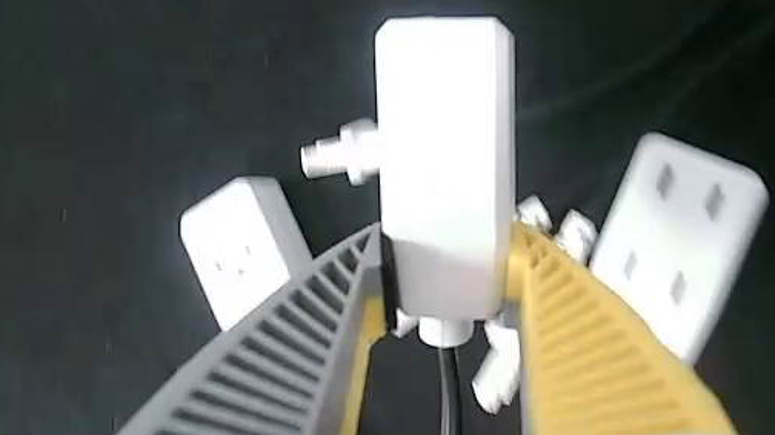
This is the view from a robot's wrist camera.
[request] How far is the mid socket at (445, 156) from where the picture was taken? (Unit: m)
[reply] 0.122 m from the camera.
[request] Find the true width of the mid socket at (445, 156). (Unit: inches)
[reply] It measures about 0.9 in.
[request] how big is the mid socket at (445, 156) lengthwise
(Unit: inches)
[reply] 2.1 in end to end.
